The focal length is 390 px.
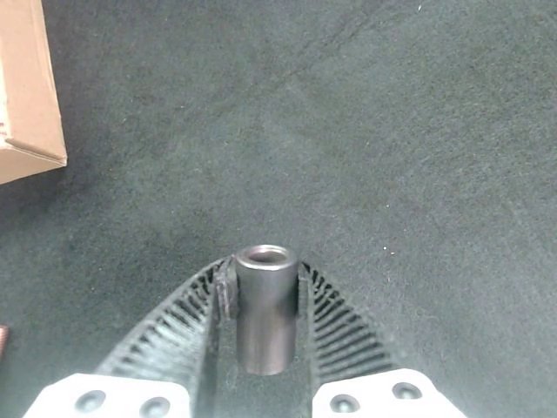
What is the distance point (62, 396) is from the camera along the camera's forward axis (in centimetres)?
7.3

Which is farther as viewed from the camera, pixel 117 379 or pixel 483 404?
pixel 483 404

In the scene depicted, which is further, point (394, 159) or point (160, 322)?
point (394, 159)

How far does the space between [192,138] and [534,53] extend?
176 millimetres

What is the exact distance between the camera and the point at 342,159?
0.200 m

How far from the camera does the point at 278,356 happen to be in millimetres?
127

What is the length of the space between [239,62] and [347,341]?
16.6 cm

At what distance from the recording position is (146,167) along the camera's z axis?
0.703ft

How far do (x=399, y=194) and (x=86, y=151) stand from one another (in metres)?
0.169

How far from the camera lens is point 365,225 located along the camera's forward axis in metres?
0.195

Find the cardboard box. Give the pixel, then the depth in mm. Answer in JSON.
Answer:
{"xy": [26, 96], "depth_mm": 196}

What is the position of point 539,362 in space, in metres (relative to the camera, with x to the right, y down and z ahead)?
(0.119, 0.072, 0.177)

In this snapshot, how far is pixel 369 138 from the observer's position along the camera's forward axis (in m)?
0.199

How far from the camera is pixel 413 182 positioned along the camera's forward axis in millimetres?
194

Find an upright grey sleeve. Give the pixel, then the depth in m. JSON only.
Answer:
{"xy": [265, 309], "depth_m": 0.120}

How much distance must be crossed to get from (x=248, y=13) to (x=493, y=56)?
0.127 m

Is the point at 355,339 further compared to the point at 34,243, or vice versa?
the point at 34,243

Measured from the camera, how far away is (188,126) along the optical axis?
21.3 centimetres

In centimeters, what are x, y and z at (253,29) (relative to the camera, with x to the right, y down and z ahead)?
(-1.1, -9.4, 21.4)
